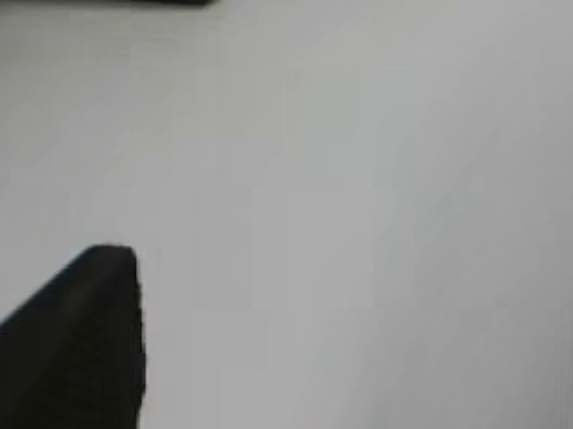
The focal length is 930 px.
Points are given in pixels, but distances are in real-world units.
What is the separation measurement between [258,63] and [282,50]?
11mm

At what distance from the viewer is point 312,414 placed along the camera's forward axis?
1.026 feet

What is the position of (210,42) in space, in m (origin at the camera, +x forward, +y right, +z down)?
(0.386, -0.032, -0.072)

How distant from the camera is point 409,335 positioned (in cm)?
31.5

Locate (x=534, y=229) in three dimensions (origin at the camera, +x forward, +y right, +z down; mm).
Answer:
(318, 86, 6)

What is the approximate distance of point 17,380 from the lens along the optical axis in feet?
0.293

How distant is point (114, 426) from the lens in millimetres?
114

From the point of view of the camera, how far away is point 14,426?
8.6cm

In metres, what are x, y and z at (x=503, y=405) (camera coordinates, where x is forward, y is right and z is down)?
(0.297, 0.069, 0.060)

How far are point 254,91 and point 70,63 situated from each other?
8.4cm

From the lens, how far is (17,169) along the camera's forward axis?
38.3 cm

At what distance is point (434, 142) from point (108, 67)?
143mm

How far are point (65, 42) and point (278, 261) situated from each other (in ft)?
0.475

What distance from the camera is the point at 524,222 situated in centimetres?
32.0

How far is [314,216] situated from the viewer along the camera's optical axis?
1.122 feet

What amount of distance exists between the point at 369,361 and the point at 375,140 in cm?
8.4

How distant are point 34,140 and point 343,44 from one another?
0.130 m

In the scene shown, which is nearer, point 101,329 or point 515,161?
point 101,329

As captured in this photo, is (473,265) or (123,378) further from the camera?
(473,265)

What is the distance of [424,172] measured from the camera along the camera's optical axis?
0.338 metres
